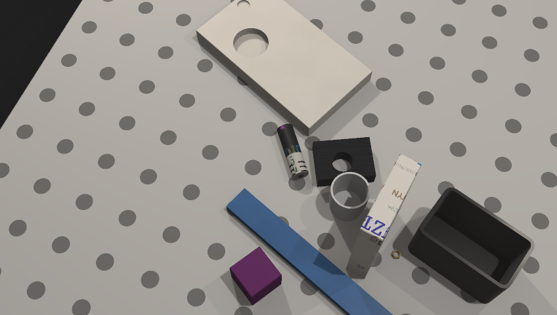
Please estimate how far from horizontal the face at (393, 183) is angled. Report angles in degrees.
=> 0°
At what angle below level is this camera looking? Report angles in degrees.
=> 65°
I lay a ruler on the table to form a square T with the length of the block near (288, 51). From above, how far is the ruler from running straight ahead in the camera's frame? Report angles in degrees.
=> 45°
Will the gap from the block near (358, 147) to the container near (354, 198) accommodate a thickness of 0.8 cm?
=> no
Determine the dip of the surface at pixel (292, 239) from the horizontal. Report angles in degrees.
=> 0°
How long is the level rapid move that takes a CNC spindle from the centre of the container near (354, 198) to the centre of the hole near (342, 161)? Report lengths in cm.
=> 5.0 cm
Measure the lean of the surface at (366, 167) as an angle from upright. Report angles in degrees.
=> 90°
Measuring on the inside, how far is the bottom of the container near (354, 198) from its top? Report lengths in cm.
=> 4.7 cm
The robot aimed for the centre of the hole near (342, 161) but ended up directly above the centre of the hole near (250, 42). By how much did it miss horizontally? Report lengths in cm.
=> 21.1 cm
